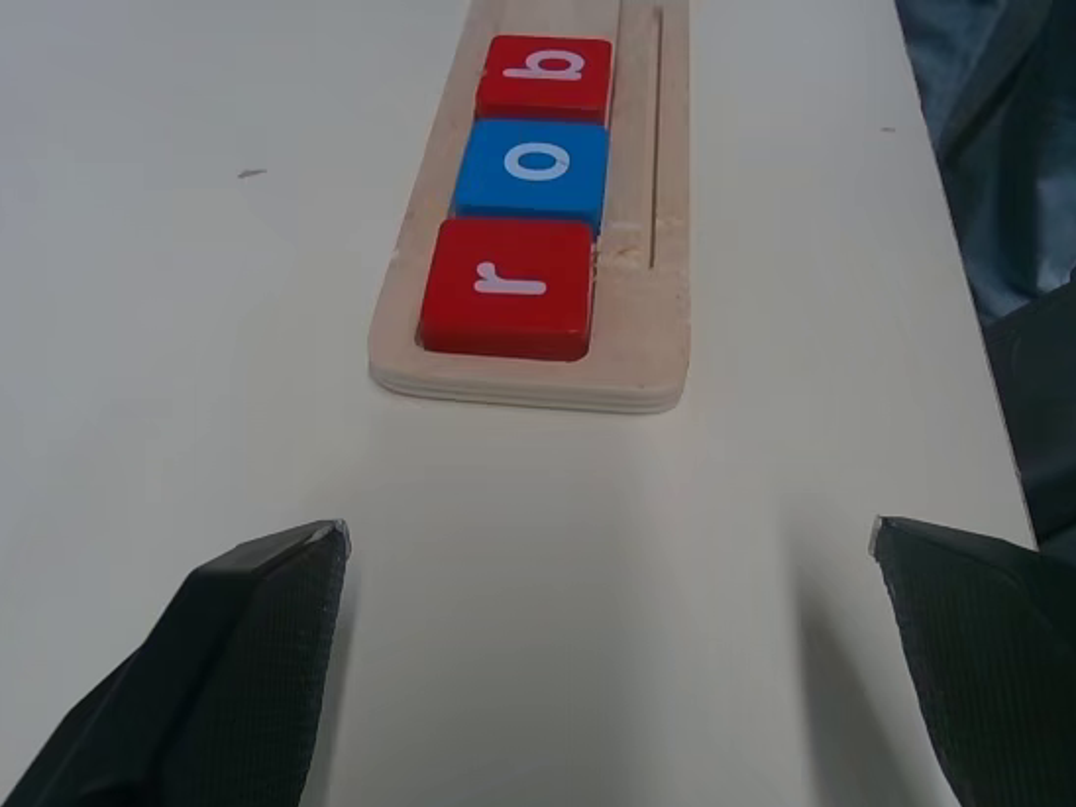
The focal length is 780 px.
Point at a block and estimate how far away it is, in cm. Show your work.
Location: (507, 293)
Endpoints: (427, 285), (589, 292)
Span in pixels = sqrt((589 - 427)^2 + (292 - 285)^2) = 162 px
Real span ≈ 3.1 cm
Distance from the camera = focal length * real span / span in pixels = 780 * 3.1 / 162 = 14.9 cm
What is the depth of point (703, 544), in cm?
12.8
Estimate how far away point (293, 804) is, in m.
0.08
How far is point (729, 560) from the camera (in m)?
0.13
